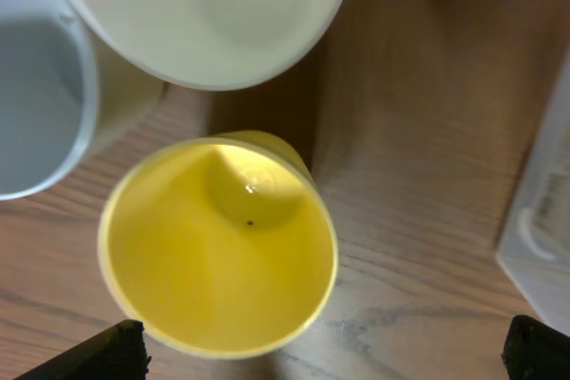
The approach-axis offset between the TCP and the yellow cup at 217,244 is 7.8 cm.
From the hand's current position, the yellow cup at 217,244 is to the left.
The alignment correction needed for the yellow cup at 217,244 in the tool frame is 4.7 cm left and 2.1 cm down.
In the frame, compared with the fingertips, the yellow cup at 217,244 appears higher.
